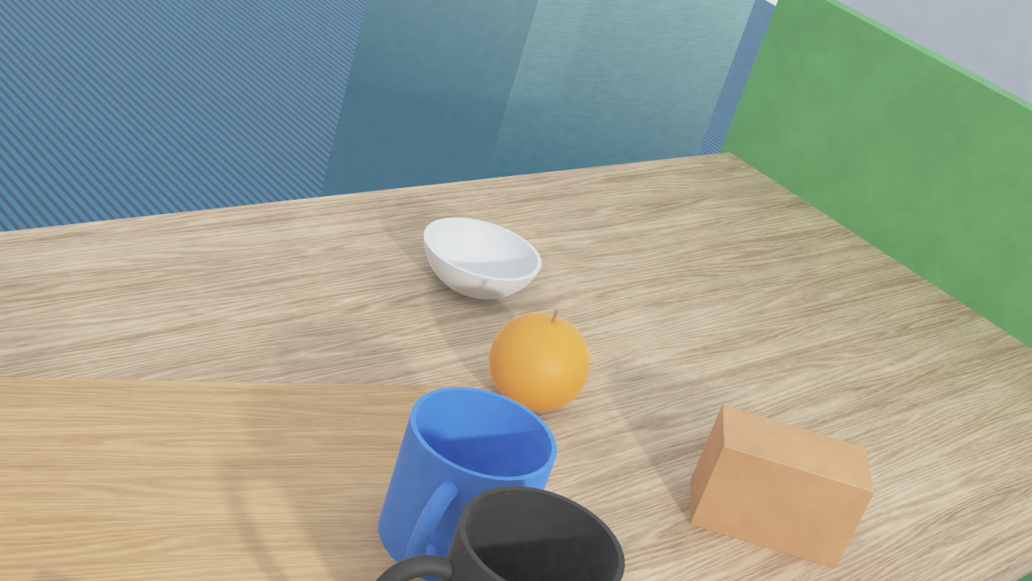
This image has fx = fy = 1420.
For the block, the width is 11 centimetres.
Of the two, the bowl and the block, the farther is the bowl.
